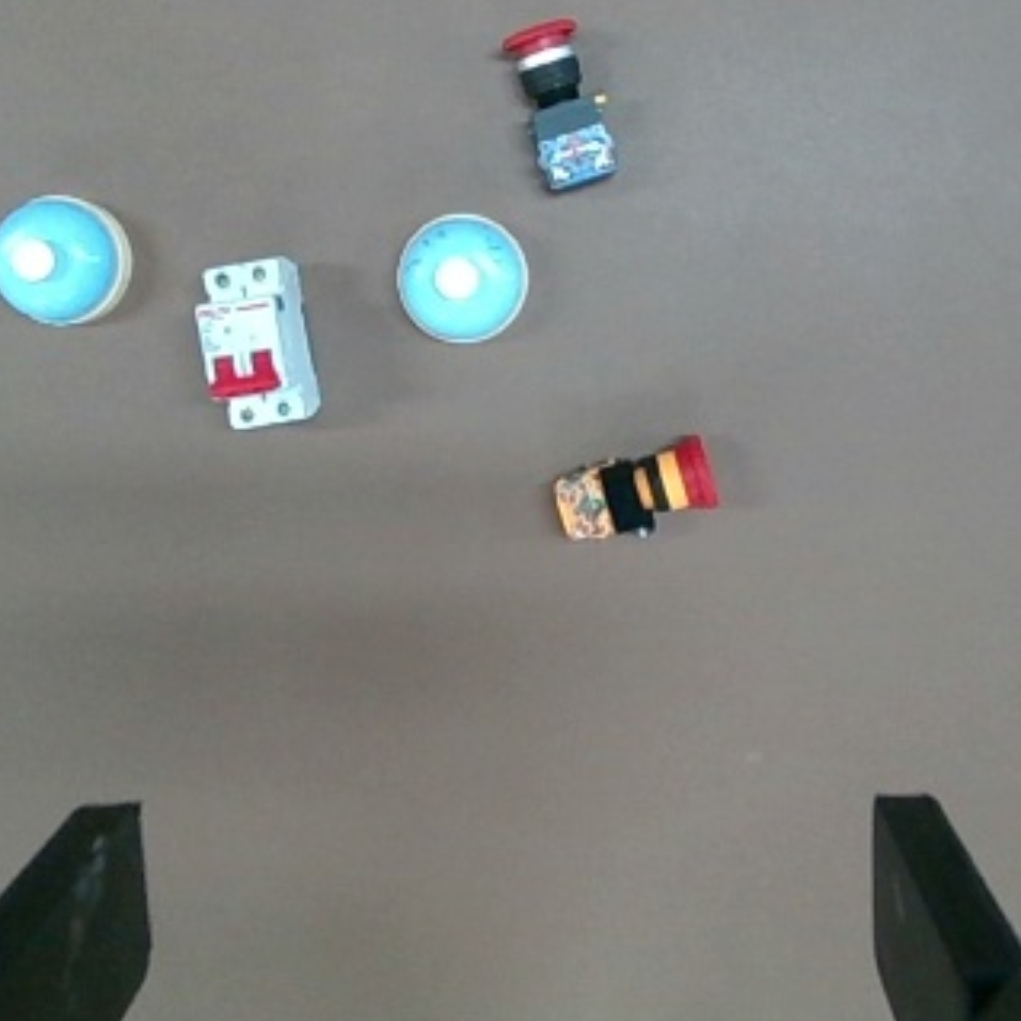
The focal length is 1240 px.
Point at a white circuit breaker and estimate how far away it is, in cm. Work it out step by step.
Location: (251, 340)
Endpoints: (242, 265), (268, 422)
Span in the image = sqrt((268 - 242)^2 + (422 - 265)^2) = 159 px
Actual span ≈ 7.5 cm
Distance from the camera = focal length * actual span / span in the image = 1240 * 7.5 / 159 = 58.5 cm
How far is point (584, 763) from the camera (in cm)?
64.3
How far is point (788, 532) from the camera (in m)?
0.635
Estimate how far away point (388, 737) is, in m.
0.641
